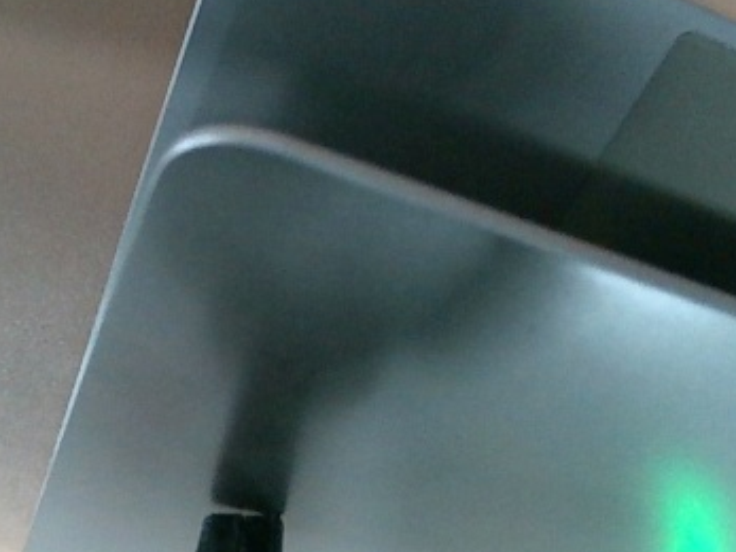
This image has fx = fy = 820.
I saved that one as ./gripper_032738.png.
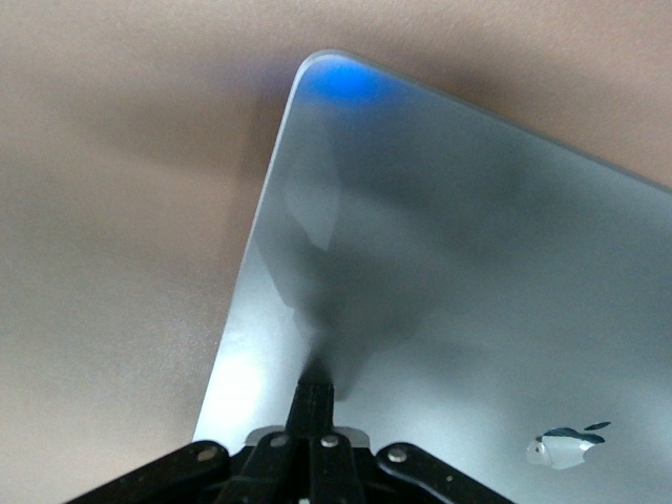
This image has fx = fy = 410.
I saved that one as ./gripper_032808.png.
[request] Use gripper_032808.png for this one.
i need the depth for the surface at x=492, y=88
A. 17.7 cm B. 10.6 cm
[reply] B.
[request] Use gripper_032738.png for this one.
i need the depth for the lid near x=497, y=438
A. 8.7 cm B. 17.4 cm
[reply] B.
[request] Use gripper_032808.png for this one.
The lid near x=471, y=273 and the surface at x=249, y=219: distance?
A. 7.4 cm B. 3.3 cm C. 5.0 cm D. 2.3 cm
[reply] A.
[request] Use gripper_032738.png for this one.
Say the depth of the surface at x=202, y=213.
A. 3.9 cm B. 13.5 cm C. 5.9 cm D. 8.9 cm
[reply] B.
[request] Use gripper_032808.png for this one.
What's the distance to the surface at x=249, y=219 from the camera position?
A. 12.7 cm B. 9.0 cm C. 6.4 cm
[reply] A.
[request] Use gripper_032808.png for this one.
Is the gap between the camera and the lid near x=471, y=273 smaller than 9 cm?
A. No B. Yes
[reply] A.
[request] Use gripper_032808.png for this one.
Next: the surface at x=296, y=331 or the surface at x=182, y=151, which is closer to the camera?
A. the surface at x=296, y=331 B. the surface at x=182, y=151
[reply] B.
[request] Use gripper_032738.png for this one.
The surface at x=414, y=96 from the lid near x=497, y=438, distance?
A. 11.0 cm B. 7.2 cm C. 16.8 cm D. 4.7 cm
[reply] B.
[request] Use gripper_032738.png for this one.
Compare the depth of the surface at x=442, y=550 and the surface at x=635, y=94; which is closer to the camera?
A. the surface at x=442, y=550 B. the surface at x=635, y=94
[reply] B.
